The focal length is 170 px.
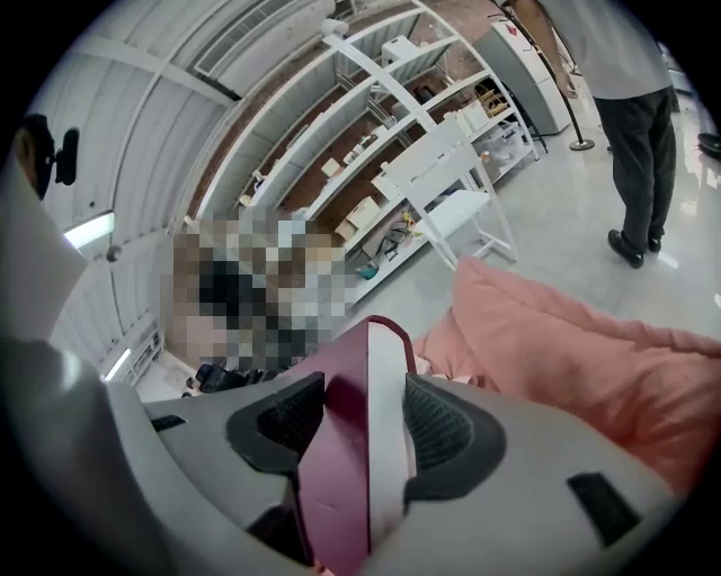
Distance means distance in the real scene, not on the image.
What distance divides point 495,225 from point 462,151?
3.021ft

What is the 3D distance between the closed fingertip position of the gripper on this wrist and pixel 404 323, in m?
1.294

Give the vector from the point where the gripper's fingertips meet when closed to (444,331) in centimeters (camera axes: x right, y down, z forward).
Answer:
(23.2, 7.1, 33.7)

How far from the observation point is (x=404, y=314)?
4.550ft

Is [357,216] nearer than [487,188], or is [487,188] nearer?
[487,188]

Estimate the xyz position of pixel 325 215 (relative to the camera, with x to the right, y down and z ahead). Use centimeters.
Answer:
(-47.8, -86.7, 191.8)

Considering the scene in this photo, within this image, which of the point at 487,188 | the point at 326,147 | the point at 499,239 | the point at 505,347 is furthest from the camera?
the point at 326,147

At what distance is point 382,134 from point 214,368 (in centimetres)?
357.4

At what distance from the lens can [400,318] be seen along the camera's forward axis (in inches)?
55.01

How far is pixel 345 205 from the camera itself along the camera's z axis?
1876 millimetres

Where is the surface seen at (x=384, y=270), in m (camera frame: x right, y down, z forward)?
(0.199, -0.166, 1.665)

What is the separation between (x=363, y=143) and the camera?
111.2cm

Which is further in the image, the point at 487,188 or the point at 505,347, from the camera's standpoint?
the point at 487,188

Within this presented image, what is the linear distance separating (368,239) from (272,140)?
159.7cm

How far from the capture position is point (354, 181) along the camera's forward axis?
1.745 metres

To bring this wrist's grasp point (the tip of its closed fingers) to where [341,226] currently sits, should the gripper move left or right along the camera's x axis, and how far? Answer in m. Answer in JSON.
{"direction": "left", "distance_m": 0.198}

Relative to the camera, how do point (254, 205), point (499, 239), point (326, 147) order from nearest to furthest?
point (499, 239), point (254, 205), point (326, 147)

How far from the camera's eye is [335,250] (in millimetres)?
1516

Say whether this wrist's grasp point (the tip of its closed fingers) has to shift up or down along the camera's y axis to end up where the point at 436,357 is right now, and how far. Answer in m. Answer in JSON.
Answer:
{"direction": "down", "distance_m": 0.144}

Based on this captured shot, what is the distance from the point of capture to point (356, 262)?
1.662 meters

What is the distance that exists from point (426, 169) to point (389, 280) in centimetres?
129.5

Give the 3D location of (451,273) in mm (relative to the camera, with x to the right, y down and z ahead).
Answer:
(686, -106, 1256)

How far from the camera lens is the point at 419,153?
0.559 meters

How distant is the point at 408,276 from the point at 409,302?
12.50 inches

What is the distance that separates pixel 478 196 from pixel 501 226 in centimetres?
56.1

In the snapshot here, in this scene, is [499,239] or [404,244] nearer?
[499,239]

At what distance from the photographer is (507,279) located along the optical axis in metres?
0.256
